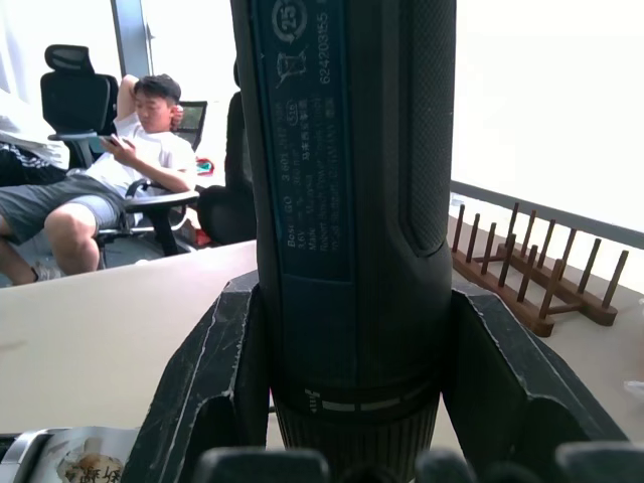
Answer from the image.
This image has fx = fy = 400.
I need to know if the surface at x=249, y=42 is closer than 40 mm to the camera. no
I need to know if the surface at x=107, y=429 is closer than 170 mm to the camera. no
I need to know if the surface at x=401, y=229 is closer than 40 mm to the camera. no
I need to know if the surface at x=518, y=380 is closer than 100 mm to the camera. yes
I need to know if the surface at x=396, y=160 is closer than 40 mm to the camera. no
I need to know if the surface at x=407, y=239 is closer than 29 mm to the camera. no
